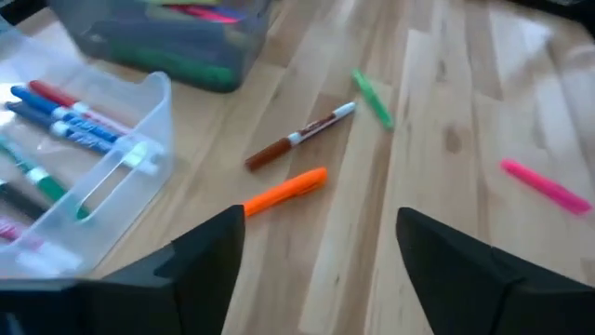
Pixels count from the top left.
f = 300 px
**If a printer prints this photo starting from its top edge, which of the orange marker at (310, 180) or the green marker at (370, 97) gets printed first?**
The green marker

**For 'the gripper does not have the red marker at (548, 187) on its ___ side' to be inaccurate in the camera view, which word goes in the blank, left or right?**
Right

**So that the arms' paths don't cross, which object should the left-hand arm in the image handle, the green marker at (370, 97) or the red marker at (548, 187)?**
The green marker

**From the camera's view, which side of the gripper is the green marker at (370, 97) not on, left or right?**
Left

